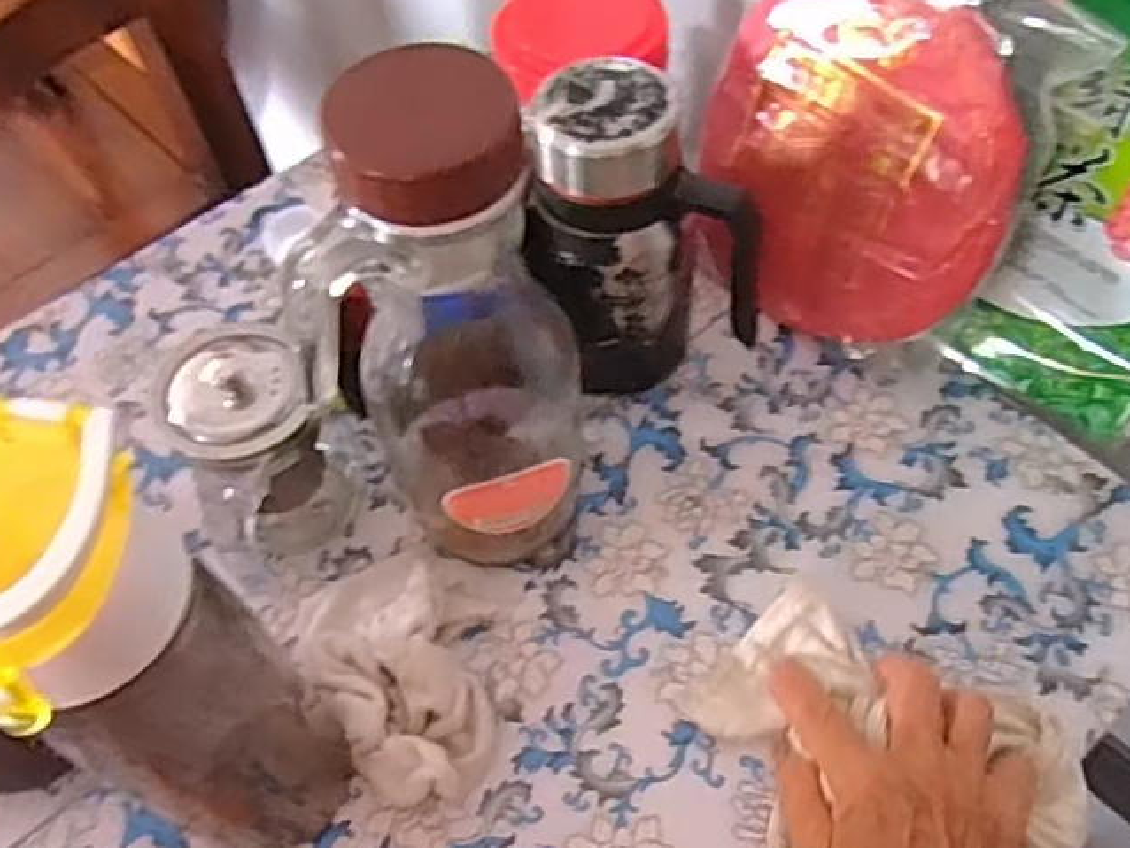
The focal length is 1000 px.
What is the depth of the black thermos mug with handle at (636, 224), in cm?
51.3
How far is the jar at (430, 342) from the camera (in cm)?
42.2
